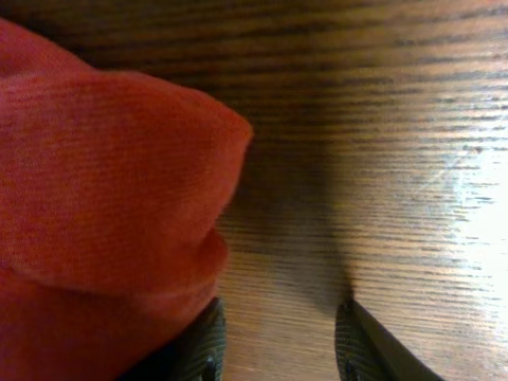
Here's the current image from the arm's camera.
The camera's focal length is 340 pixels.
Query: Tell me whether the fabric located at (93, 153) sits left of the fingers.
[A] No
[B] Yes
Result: B
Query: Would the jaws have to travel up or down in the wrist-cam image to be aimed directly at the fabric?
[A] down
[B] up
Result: B
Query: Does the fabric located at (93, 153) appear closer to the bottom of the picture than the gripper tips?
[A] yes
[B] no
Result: B
